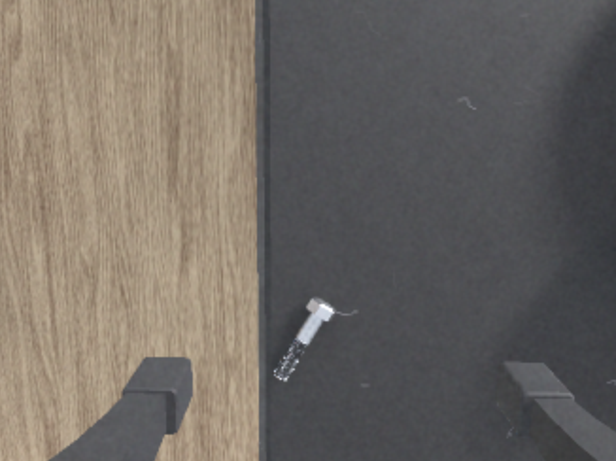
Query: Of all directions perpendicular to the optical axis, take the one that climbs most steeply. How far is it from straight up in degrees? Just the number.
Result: 75
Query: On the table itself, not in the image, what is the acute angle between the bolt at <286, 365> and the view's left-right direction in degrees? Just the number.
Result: 58
